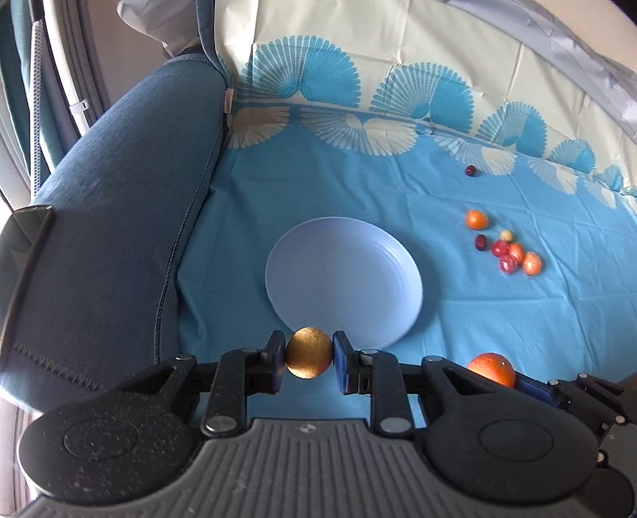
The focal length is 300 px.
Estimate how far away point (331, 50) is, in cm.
49.9
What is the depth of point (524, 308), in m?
0.38
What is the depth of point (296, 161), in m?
0.53
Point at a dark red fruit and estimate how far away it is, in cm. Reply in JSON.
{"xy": [481, 240], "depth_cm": 43.6}
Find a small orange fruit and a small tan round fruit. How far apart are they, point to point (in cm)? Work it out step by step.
Small orange fruit: at (532, 265), depth ≈ 40.2 cm
Small tan round fruit: at (308, 351), depth ≈ 13.1 cm
Difference in the image plane ≈ 38.1 cm
Depth difference = 40.2 − 13.1 = 27.1 cm
Distance = √(difference in the image plane² + depth difference²) = √(38.1² + 27.1²) = 46.8 cm
